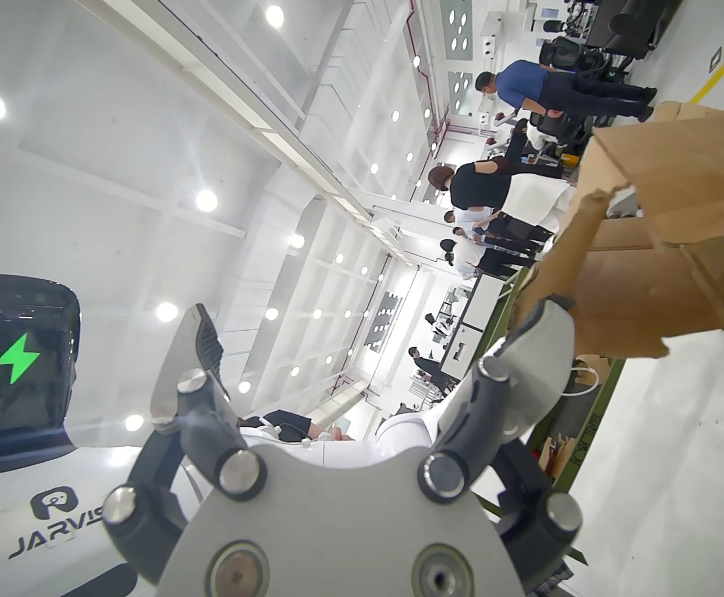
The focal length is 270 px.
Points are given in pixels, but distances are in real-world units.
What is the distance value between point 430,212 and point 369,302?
2995 mm

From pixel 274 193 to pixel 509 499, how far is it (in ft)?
14.093

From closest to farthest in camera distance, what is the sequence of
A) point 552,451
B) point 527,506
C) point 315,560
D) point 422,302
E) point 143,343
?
1. point 315,560
2. point 527,506
3. point 552,451
4. point 143,343
5. point 422,302

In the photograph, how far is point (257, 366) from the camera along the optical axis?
484.3 cm

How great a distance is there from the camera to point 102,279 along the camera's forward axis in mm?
2842

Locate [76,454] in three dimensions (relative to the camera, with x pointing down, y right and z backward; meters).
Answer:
(0.184, -0.304, -0.271)

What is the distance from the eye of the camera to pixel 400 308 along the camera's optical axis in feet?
21.923

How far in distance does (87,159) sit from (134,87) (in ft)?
2.692

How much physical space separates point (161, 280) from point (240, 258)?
3.473 ft

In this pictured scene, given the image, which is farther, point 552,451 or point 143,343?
point 143,343

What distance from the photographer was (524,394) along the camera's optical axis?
0.255 ft

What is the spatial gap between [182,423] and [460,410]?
0.075 metres

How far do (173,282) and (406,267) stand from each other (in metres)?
5.022

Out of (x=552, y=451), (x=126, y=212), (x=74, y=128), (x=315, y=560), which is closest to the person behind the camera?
(x=315, y=560)

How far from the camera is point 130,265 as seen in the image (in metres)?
3.014

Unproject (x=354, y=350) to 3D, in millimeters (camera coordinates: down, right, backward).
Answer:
(1599, 36, -6990)

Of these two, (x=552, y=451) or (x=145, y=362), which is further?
(x=145, y=362)

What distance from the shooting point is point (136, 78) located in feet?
7.799

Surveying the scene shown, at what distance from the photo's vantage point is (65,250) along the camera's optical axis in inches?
97.72

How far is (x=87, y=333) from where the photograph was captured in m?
2.902

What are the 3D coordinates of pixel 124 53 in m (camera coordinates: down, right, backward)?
(-2.156, -2.086, -2.225)

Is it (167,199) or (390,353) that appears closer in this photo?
(167,199)

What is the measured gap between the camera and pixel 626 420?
1.193 ft
